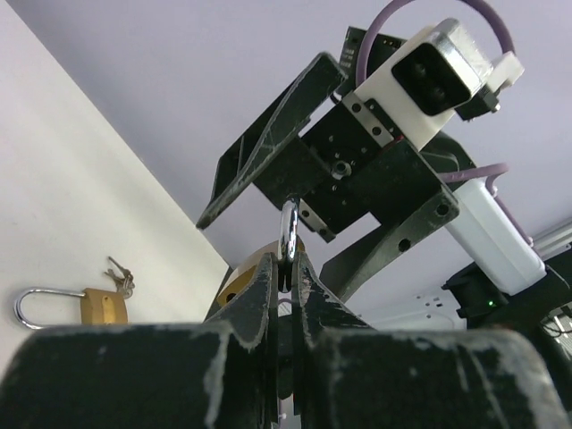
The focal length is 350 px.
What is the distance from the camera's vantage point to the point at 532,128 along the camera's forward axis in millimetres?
651

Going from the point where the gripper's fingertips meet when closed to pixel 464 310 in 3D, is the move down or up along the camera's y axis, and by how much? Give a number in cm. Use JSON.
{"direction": "down", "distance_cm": 10.0}

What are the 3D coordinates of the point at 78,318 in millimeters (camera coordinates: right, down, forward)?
(-223, 110, 361)

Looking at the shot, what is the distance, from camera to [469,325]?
0.415 m

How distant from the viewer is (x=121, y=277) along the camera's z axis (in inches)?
17.42

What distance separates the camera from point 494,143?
2.182 feet

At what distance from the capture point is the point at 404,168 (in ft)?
0.727

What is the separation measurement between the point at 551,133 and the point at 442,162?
52.8 cm

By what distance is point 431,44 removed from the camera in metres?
0.183

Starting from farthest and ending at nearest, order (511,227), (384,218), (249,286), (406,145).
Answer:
(511,227), (384,218), (406,145), (249,286)

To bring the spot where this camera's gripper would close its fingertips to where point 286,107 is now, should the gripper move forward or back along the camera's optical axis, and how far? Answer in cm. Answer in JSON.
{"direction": "forward", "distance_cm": 5.0}

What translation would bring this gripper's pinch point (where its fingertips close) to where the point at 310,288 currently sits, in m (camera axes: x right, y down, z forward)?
(0.008, 0.002, -0.048)

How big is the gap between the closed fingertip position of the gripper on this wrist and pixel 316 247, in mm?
612

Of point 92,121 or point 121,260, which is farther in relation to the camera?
point 92,121

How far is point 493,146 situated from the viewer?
66.7cm

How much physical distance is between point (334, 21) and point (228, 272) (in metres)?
0.508

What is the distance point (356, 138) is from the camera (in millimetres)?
228

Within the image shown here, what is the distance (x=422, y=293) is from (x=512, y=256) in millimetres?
127

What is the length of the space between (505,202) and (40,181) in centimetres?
79.5

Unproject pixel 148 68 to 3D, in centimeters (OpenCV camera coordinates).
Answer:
(-27.0, -27.6, 65.6)

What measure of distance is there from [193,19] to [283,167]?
528 millimetres

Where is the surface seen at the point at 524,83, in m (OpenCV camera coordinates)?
(0.421, -0.236, 0.624)

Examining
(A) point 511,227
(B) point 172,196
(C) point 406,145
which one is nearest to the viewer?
(C) point 406,145

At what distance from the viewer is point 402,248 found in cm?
22.1

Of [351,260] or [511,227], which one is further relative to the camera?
[511,227]

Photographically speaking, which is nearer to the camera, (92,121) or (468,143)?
(92,121)

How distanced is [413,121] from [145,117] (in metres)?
0.609
